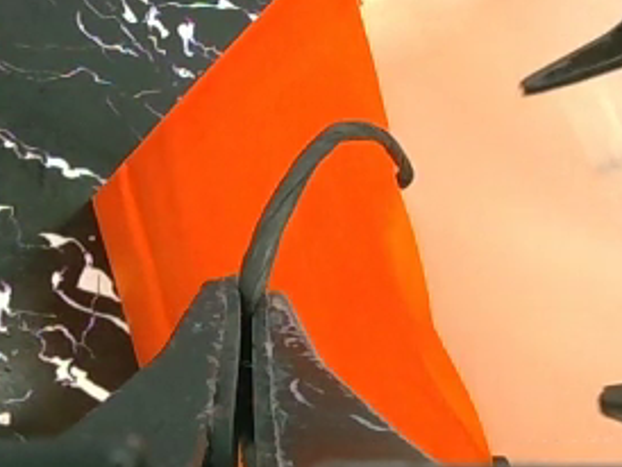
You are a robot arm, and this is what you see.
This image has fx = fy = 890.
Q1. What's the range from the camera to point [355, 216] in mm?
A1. About 245mm from the camera.

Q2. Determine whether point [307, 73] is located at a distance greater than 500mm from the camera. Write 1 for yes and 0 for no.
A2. 0

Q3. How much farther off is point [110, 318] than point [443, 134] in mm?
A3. 207mm, approximately.

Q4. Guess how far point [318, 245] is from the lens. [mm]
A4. I'd estimate 263mm.

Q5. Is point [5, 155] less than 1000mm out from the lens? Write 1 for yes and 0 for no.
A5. 1

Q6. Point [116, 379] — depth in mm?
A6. Estimated at 98mm.

